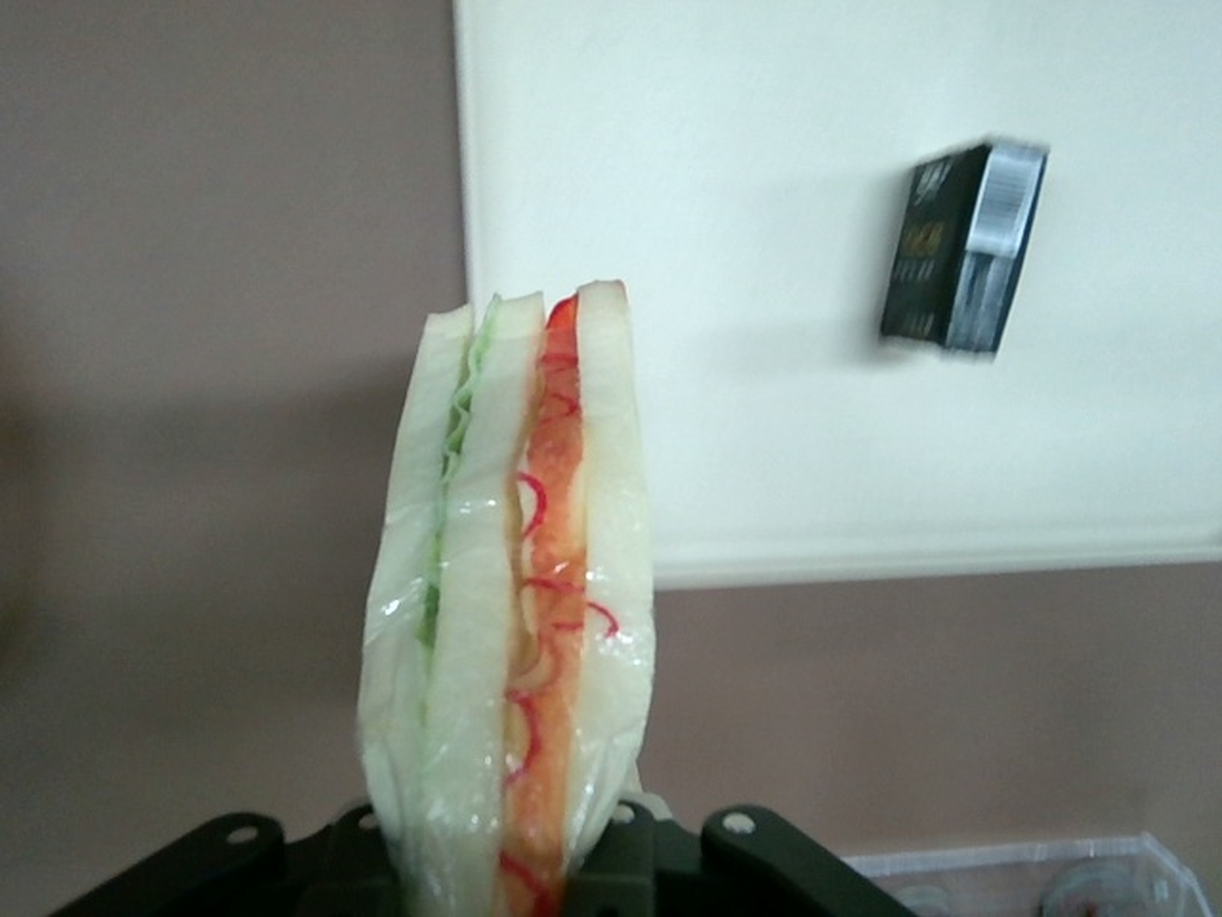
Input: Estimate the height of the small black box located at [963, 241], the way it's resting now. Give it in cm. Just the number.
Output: 5.6
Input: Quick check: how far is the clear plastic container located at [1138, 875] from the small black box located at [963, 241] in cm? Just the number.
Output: 37.6
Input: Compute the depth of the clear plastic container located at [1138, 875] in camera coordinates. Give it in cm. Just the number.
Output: 40.6
